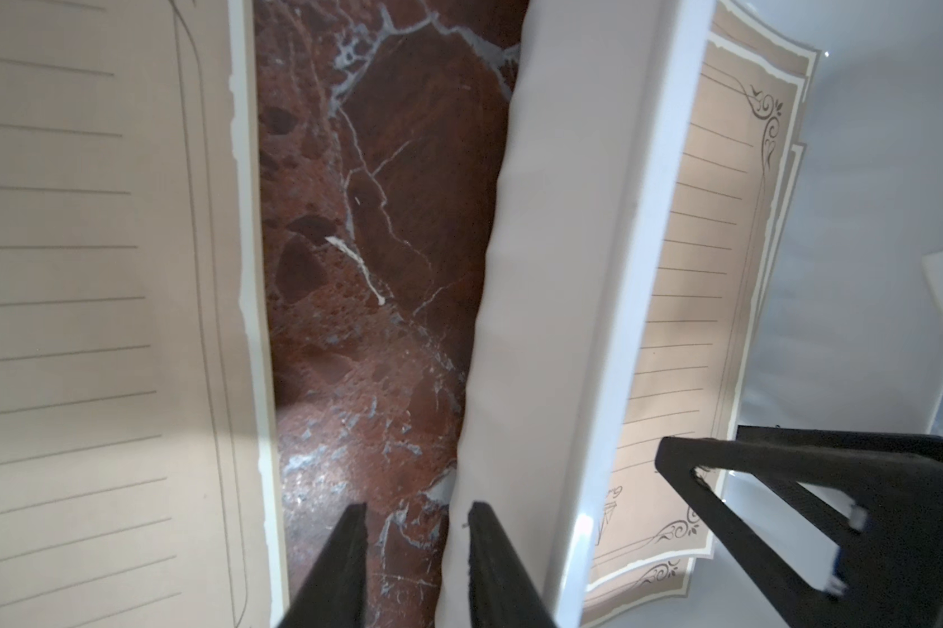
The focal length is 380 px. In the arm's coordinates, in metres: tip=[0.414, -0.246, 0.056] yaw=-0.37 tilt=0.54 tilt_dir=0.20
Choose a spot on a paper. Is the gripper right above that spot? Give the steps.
Paper: pixel (76, 506)
Going straight down, the gripper lands at: (365, 443)
Error right in the image ≈ -0.078 m
Error up in the image ≈ 0.002 m
Image right, in the arm's axes = (cos(yaw), sin(yaw)) = (cos(-0.37), sin(-0.37)) = (0.932, -0.362)
Image up, in the arm's axes = (-sin(yaw), cos(yaw)) = (0.362, 0.932)
Move = error right * image right + error up * image up = -0.078 * (0.932, -0.362) + 0.002 * (0.362, 0.932) = (-0.072, 0.030) m
Goal = tip + move = (0.414, -0.246) + (-0.072, 0.030) = (0.342, -0.216) m
Length of the move = sqrt((-0.072)^2 + 0.030^2) = 0.078 m
Lined up (within 0.02 m)? 0.078 >= 0.02, so no
